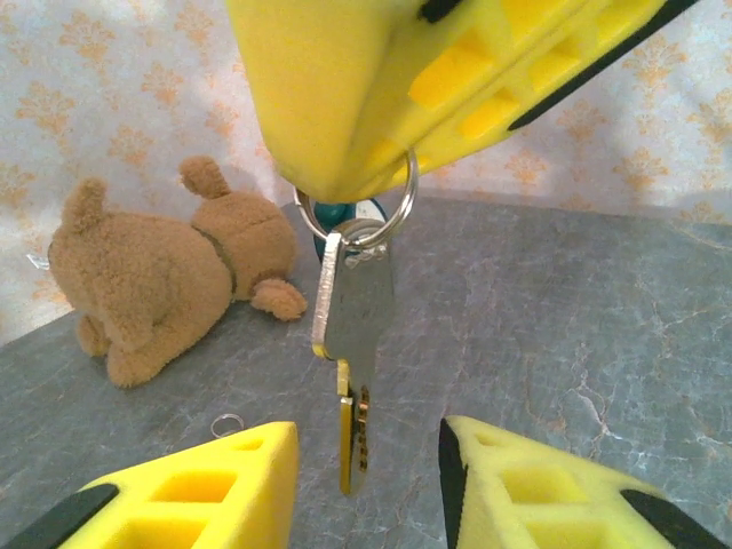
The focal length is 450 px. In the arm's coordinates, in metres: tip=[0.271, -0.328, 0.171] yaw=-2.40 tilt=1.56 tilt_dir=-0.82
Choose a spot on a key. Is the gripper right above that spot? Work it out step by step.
Key: pixel (357, 315)
Where the gripper would land: (366, 442)
Gap right in the picture ~ 0.003 m
Gap up in the picture ~ 0.002 m
Picture right, in the arm's axes = (cos(yaw), sin(yaw)) = (cos(-2.40), sin(-2.40)) = (-0.737, -0.675)
Picture up, in the arm's axes = (-sin(yaw), cos(yaw)) = (0.675, -0.737)
Move = gap right * picture right + gap up * picture up = 0.003 * (-0.737, -0.675) + 0.002 * (0.675, -0.737) = (-0.001, -0.003) m
Goal = tip + move = (0.271, -0.328) + (-0.001, -0.003) = (0.270, -0.331) m
Length of the move = sqrt((-0.001)**2 + (-0.003)**2) = 0.003 m
Lined up (within 0.02 m)? 0.003 < 0.02, so yes
